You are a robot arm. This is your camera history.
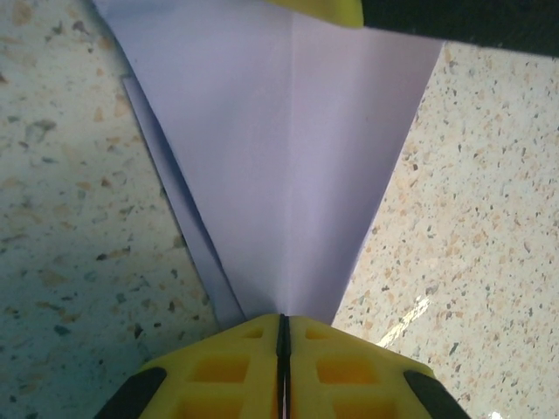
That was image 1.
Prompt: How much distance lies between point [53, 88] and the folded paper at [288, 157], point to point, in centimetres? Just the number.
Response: 6

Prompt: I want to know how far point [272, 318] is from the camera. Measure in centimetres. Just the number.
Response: 9

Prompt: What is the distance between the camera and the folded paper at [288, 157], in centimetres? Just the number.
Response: 9

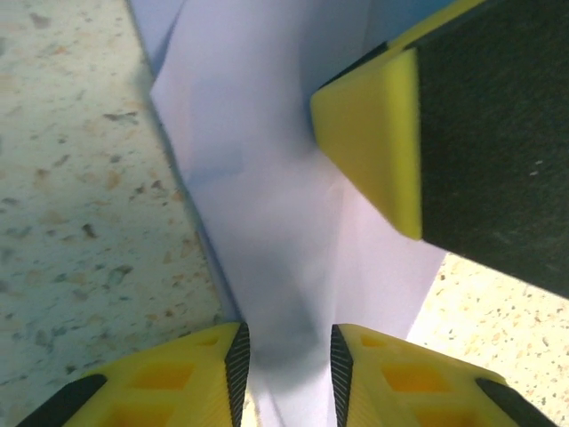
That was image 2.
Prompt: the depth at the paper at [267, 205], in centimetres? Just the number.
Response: 9

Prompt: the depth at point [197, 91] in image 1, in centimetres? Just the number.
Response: 8

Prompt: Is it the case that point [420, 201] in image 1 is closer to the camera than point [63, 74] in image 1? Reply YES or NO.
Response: NO

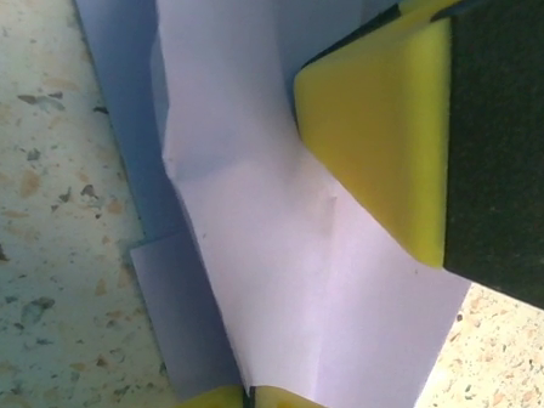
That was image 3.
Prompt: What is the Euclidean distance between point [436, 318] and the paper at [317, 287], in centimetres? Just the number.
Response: 4

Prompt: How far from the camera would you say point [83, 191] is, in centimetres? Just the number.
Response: 8

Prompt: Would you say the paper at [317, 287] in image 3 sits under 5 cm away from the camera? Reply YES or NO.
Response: NO

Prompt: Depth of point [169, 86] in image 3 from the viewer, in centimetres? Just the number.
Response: 8

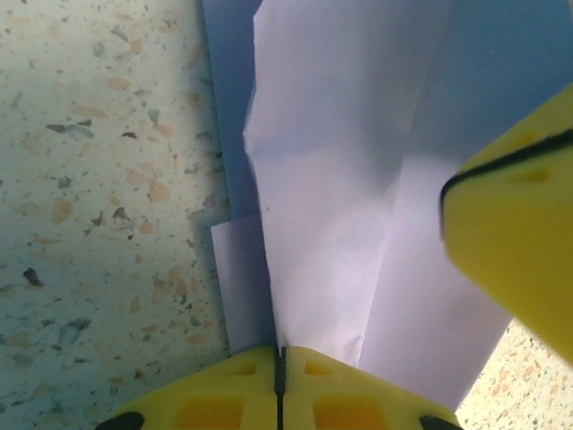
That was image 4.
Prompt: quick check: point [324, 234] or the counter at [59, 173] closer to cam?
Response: counter at [59, 173]

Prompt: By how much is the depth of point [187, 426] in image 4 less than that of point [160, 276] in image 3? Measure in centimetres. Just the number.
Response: 2

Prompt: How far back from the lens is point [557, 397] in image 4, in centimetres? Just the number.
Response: 15

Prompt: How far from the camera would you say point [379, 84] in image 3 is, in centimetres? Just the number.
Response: 7

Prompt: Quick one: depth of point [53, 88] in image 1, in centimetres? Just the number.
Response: 7

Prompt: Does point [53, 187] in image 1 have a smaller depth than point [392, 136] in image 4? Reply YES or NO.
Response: YES

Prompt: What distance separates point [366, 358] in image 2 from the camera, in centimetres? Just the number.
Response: 7

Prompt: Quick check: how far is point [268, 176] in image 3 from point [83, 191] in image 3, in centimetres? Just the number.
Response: 4

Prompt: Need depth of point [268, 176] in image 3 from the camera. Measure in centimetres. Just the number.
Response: 9

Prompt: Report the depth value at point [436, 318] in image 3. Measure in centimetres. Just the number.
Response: 12

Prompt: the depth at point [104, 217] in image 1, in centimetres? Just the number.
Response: 7

